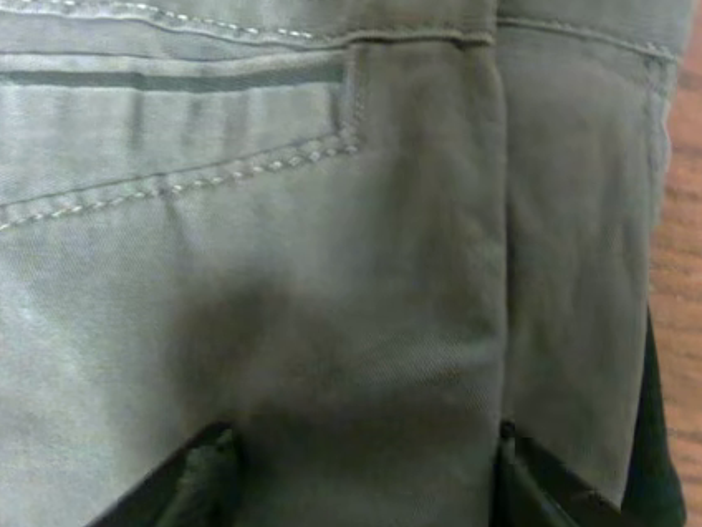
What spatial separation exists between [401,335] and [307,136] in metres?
0.04

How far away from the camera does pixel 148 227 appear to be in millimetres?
91

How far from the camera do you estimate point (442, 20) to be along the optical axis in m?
0.09

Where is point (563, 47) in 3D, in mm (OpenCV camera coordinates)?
(40, -40, 99)

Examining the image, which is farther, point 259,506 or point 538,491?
point 259,506

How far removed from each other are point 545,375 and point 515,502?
25mm

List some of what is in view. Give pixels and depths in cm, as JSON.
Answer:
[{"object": "grey shorts", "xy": [242, 209], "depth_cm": 9.0}]

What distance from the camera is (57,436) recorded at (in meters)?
0.09

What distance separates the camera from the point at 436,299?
0.284 feet

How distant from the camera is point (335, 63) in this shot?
9.2 cm

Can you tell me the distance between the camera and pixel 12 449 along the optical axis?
0.303 ft

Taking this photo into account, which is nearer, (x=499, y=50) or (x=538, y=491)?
(x=538, y=491)

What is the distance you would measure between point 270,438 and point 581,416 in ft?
0.18

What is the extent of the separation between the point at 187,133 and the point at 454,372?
0.06m

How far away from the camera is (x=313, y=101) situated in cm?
9.1

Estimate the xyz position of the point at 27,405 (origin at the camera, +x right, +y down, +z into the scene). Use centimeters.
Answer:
(-5.5, 2.4, 9.2)

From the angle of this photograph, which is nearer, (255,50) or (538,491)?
(538,491)

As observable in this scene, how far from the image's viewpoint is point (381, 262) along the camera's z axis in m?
0.09
